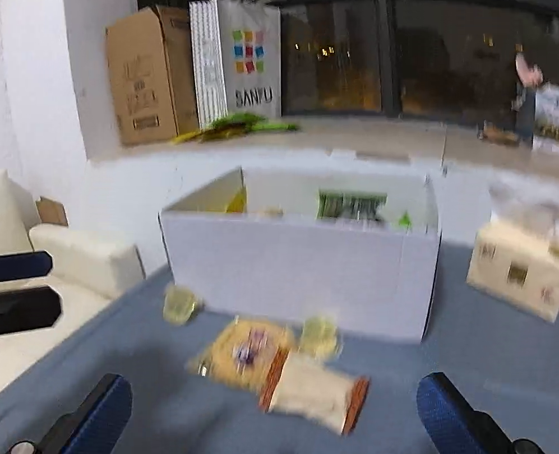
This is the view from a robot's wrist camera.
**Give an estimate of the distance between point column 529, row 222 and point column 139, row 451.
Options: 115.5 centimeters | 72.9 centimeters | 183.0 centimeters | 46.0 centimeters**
46.0 centimeters

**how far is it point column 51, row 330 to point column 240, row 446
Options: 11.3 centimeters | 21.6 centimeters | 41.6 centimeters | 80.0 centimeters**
80.0 centimeters

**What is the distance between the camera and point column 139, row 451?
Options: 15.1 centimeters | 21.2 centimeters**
21.2 centimeters

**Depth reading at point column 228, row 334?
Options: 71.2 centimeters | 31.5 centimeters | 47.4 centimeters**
31.5 centimeters

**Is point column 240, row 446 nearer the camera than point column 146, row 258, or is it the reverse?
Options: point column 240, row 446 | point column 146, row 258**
point column 240, row 446

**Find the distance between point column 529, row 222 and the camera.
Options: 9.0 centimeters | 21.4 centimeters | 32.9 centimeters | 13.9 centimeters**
32.9 centimeters

